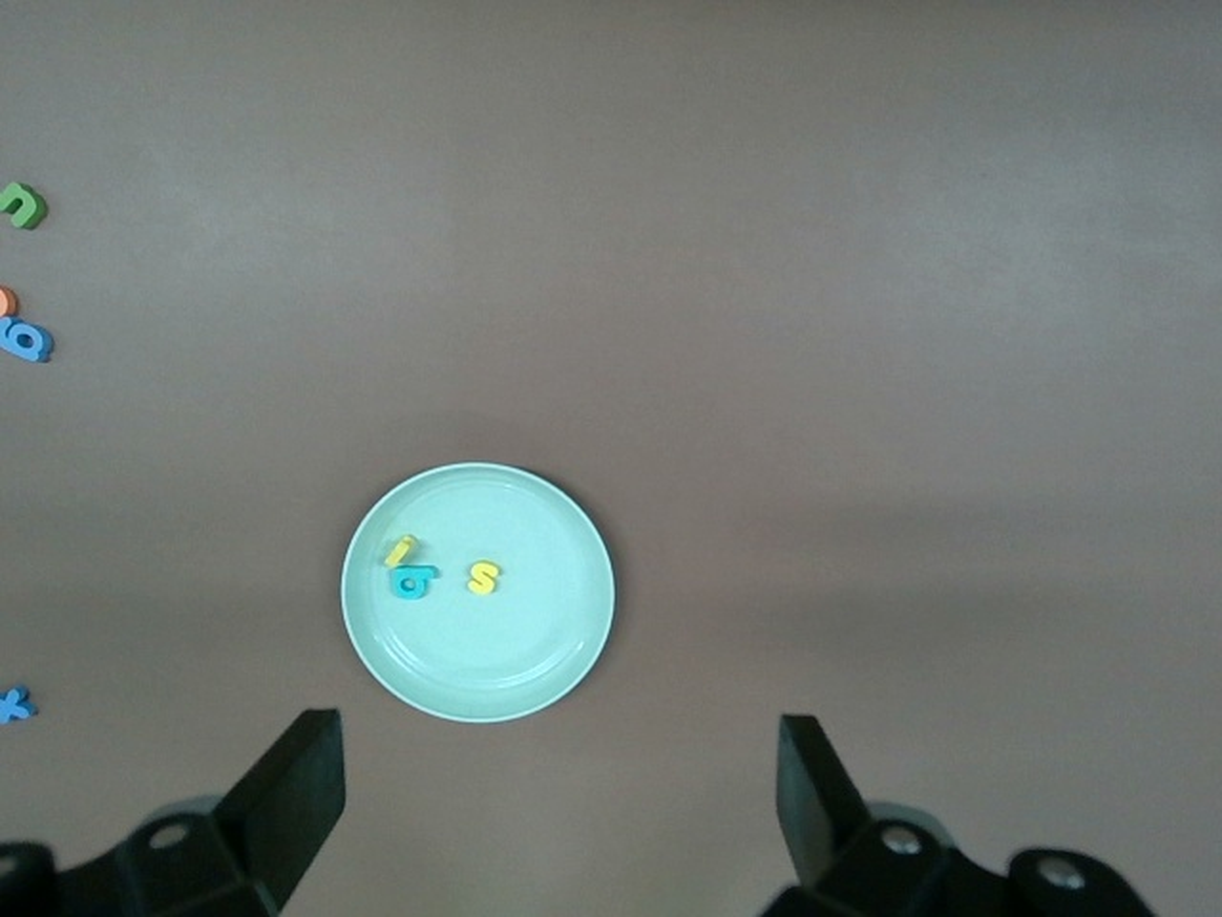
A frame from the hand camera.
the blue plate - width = 199 millimeters.
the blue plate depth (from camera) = 568 millimeters.
